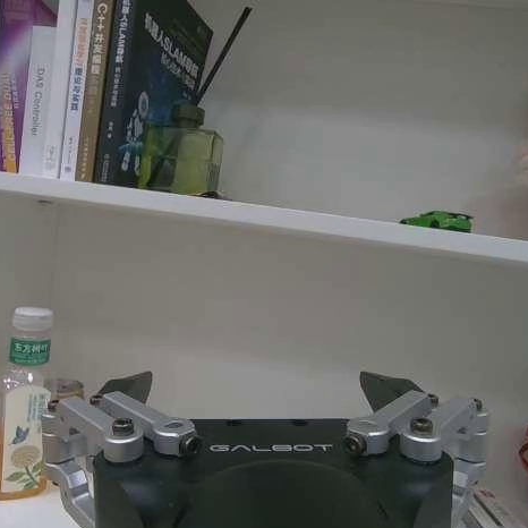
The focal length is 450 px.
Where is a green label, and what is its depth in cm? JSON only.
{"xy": [26, 351], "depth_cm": 47.0}
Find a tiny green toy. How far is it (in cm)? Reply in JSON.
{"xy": [442, 220], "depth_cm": 44.0}
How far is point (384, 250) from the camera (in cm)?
62.9
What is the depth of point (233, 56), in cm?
63.7
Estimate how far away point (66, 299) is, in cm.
69.1
